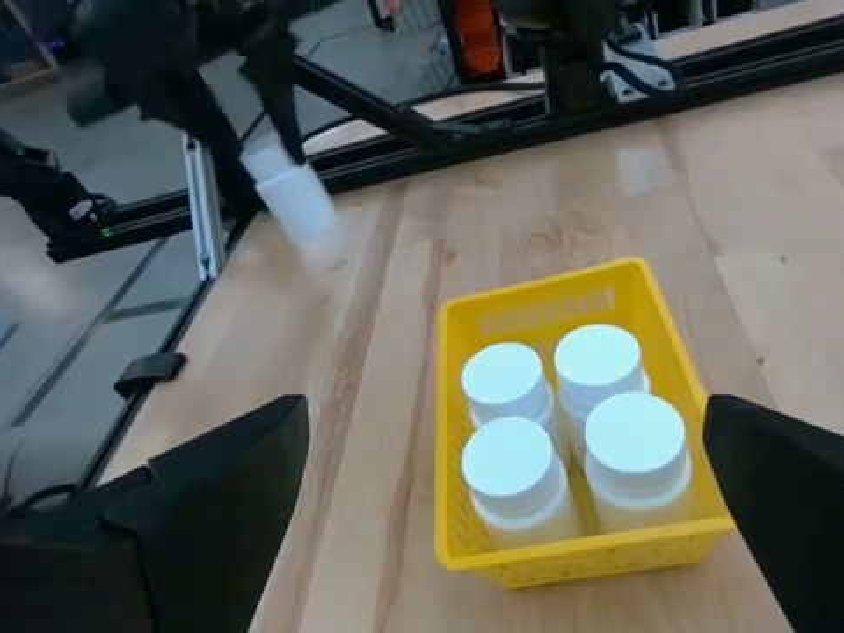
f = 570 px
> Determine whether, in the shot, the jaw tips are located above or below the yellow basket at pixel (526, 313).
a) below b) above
a)
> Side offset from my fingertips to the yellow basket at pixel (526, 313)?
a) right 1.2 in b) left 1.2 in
a)
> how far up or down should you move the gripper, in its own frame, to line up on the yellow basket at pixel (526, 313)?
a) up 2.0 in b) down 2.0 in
b)
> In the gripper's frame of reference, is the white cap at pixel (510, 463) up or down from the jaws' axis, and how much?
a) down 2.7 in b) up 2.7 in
a)
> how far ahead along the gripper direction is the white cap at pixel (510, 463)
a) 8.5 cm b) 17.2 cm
a)
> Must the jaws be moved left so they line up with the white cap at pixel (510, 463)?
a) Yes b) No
b)
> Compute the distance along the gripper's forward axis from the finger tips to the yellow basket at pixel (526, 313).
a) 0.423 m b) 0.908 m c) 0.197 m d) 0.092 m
c)
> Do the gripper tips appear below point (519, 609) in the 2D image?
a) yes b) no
b)
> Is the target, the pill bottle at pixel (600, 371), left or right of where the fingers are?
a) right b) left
a)
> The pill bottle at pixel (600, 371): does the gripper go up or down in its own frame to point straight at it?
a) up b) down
b)
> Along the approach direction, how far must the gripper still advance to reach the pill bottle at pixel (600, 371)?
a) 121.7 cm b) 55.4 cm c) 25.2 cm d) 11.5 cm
d)
